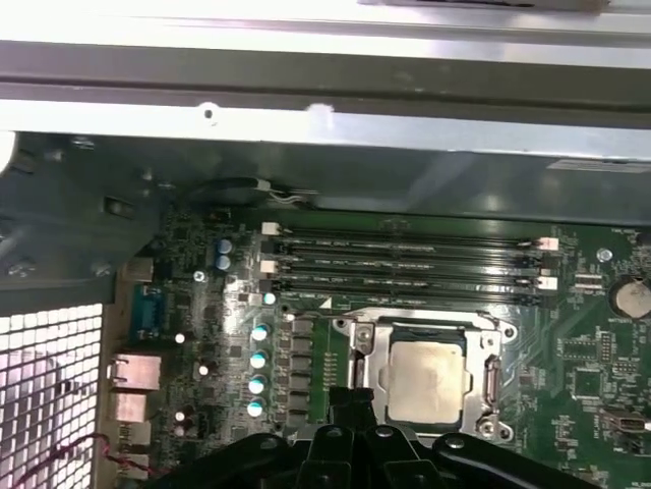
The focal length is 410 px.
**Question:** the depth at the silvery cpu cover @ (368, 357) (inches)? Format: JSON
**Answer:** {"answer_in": 9}

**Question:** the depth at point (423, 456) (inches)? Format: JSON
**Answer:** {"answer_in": 4}

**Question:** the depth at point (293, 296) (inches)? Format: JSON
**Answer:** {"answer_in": 9}

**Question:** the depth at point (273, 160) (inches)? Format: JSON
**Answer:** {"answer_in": 6}

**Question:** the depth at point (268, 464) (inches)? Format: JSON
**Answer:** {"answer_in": 4}

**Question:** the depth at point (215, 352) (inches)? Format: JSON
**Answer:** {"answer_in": 9}

